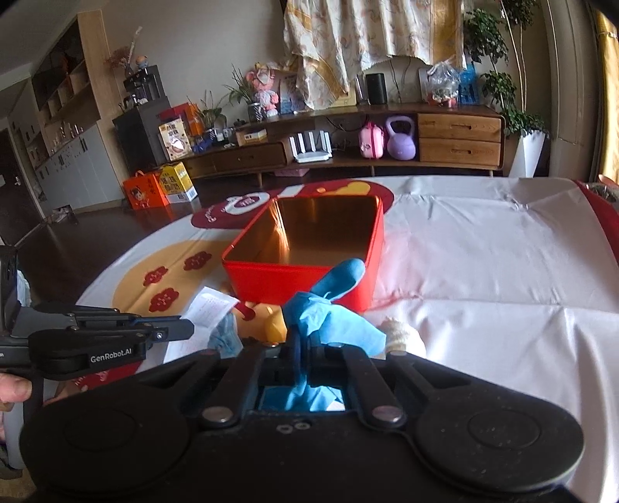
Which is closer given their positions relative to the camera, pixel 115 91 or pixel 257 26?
pixel 257 26

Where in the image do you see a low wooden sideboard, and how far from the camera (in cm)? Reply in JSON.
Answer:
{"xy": [387, 147], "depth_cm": 158.5}

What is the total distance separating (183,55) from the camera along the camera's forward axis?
1.748 meters

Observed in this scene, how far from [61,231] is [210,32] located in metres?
2.970

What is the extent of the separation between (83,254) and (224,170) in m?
1.397

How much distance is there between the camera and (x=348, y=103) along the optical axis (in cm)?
163.9

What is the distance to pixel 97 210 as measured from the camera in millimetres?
2846

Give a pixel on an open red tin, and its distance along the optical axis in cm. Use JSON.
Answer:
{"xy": [305, 271], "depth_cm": 30.3}

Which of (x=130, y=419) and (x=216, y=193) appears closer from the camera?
(x=130, y=419)

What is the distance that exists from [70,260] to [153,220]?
0.927 meters

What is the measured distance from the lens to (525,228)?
1.225 ft

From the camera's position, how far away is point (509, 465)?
3.2 cm

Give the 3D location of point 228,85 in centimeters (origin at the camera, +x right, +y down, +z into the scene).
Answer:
(-57.6, -137.2, 185.5)

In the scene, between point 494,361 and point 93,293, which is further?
point 93,293

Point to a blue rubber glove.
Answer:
(329,309)

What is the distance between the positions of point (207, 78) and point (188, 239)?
6.550 feet

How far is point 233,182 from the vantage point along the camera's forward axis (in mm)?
2215

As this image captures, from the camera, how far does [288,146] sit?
1.775 m

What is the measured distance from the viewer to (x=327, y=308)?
0.456ft

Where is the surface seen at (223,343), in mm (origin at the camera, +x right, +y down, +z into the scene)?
(-83, 83, 286)

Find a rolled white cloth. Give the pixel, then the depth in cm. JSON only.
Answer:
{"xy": [402, 332], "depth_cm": 23.5}
